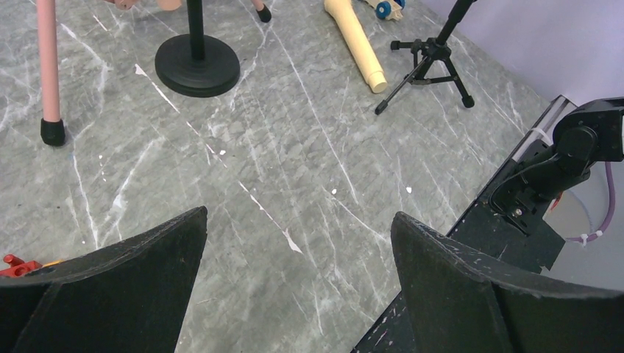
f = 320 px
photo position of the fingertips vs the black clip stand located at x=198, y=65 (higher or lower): Lower.
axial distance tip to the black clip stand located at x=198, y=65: 30 cm.
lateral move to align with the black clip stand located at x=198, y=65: 15 cm left.
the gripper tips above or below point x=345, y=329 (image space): Above.
